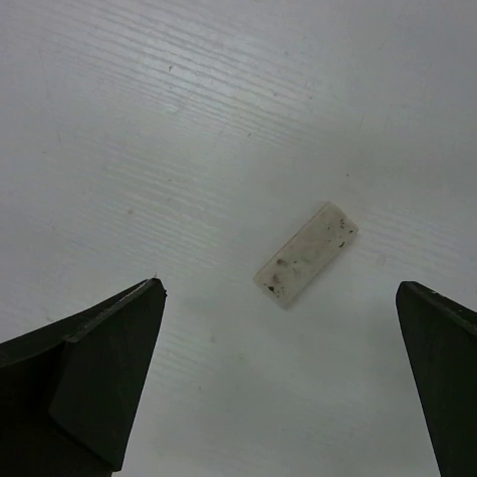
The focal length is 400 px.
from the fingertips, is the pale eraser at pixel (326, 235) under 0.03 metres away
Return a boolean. False
